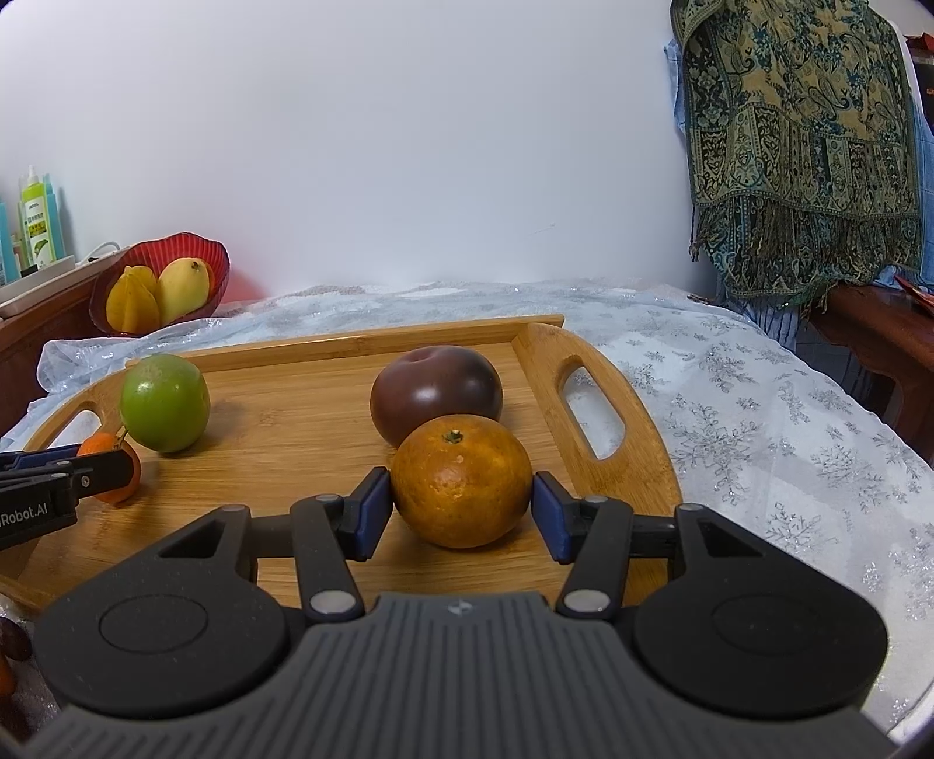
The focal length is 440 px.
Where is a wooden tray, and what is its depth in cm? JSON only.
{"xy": [290, 433], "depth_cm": 24.0}
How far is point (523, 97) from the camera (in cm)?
53.6
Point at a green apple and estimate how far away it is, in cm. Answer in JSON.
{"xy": [163, 399], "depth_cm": 19.7}
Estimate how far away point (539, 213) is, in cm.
61.7
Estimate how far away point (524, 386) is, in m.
0.273
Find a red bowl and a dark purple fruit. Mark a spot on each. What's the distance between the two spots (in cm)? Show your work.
Red bowl: pixel (153, 254), depth: about 54.1 cm
Dark purple fruit: pixel (436, 380), depth: about 19.8 cm
Gap across the image: about 51.3 cm
Depth gap = 54.1 - 19.8 = 34.3 cm
Straight-line distance = sqrt(gap across the image^2 + depth gap^2) = sqrt(51.3^2 + 34.3^2) = 61.7 cm
